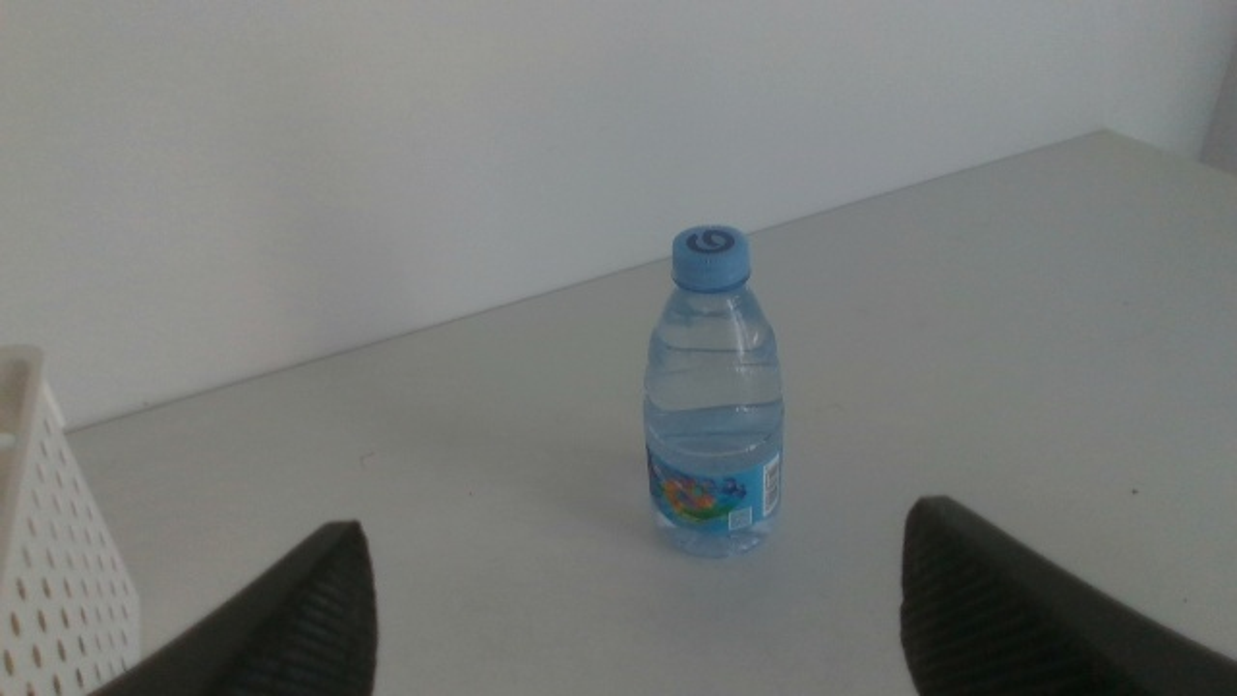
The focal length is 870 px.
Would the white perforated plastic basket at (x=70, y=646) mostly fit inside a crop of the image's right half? No.
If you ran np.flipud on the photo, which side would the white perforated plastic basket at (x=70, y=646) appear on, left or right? Left.
